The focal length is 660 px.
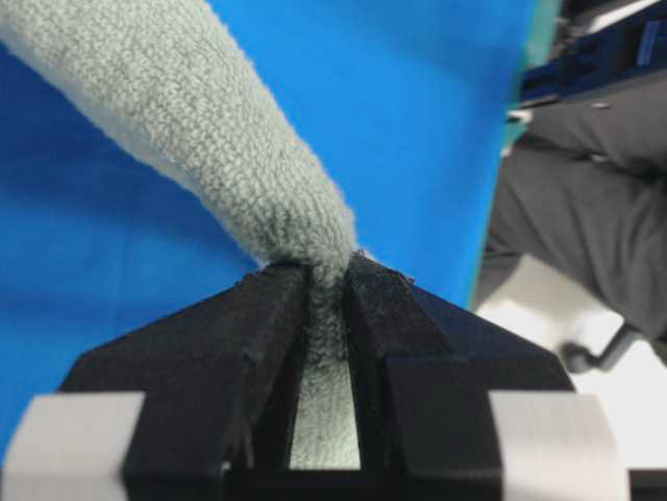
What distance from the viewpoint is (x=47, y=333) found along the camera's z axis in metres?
0.400

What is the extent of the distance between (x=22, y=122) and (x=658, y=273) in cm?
69.8

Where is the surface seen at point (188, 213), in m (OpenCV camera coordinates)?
(-0.082, -0.020, 0.407)

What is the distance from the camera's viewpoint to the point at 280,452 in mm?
118

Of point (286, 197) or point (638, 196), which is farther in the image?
point (638, 196)

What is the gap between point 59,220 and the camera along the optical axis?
392 mm

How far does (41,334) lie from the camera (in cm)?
40.0

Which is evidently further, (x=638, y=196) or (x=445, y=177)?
(x=638, y=196)

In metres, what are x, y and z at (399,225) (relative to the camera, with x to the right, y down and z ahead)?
(0.052, -0.014, 0.447)

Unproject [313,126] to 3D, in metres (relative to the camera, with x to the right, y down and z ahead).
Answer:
(-0.006, -0.076, 0.425)

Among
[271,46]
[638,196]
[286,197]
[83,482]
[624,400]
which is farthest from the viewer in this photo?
[624,400]

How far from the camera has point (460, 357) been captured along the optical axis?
9.3cm

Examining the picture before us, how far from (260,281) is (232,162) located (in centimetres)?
3.3

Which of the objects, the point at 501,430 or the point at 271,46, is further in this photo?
the point at 271,46

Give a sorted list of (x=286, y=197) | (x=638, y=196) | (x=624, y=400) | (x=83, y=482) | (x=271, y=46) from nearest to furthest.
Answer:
(x=83, y=482) → (x=286, y=197) → (x=271, y=46) → (x=638, y=196) → (x=624, y=400)

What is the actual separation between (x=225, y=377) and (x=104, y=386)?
15 mm

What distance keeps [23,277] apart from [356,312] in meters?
0.323

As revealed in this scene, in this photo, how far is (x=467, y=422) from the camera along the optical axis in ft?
0.263

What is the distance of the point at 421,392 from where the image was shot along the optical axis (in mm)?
88

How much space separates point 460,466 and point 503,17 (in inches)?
16.53

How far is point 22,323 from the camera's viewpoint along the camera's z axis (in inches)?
15.63

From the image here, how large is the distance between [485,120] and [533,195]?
0.432 metres

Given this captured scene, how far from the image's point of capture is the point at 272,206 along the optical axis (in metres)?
0.148
